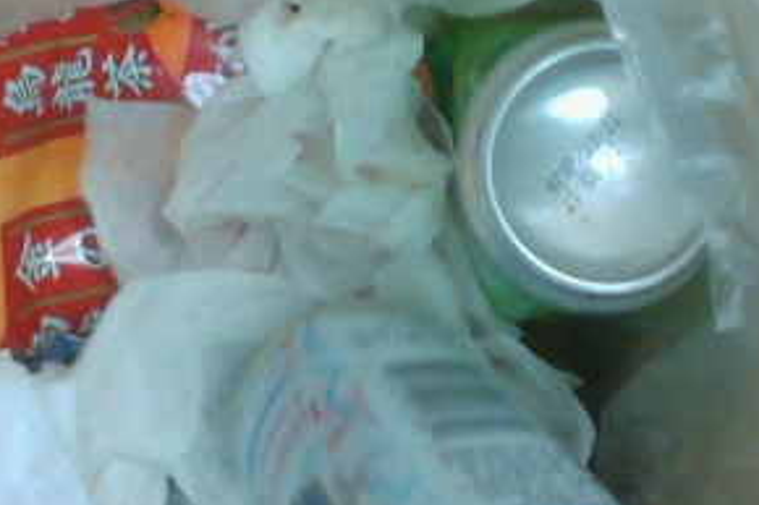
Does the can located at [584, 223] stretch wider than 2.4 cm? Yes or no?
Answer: Yes
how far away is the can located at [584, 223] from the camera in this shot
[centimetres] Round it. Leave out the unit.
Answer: 31
